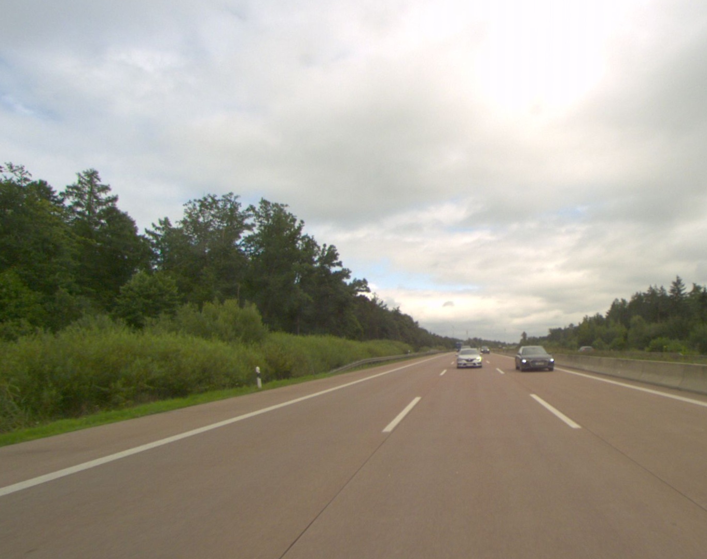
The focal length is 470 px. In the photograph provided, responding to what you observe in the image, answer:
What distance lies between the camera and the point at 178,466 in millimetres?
7620

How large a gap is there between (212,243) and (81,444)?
70.9 meters

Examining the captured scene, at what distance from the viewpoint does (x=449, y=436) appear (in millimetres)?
8308

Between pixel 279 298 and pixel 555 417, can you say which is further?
pixel 279 298

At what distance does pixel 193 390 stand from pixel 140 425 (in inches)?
369

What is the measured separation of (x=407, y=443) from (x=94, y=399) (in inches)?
584

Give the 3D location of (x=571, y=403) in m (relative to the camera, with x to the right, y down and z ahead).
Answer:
(5.86, 3.26, 11.40)

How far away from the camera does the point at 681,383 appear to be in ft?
40.8

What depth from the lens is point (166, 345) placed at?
24.7 metres

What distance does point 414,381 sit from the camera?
22.4 meters

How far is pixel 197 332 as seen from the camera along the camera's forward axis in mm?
32990

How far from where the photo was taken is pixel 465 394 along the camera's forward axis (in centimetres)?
1537

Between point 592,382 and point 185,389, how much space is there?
55.4ft

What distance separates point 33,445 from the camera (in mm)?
10467

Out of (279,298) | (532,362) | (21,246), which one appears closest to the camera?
(532,362)

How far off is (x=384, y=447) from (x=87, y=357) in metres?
14.2

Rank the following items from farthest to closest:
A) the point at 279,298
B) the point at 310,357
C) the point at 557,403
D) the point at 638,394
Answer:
the point at 279,298
the point at 310,357
the point at 638,394
the point at 557,403

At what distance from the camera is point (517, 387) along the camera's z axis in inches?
658

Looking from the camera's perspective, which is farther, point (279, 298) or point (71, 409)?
point (279, 298)

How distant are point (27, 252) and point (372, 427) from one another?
65214 mm

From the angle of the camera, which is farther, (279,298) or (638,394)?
(279,298)

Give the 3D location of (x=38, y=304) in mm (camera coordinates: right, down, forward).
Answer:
(-28885, 3029, 54153)

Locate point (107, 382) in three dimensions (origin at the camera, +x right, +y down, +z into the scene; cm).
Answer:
(-852, 391, 1944)
